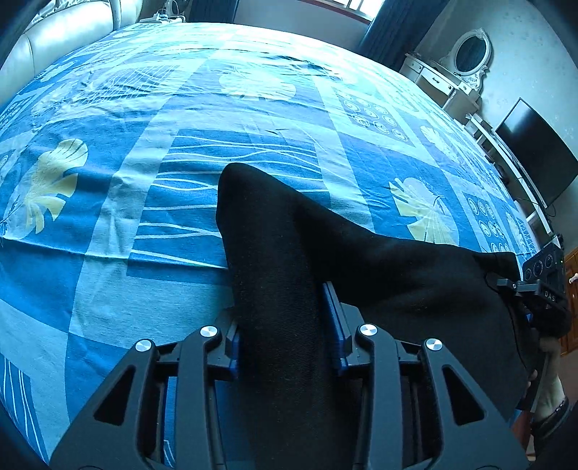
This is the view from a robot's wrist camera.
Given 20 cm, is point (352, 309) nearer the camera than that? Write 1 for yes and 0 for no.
1

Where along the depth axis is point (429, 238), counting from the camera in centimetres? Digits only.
21

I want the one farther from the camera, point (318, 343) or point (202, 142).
point (202, 142)

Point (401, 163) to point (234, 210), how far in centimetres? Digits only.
27

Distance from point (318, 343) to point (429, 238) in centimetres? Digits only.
19

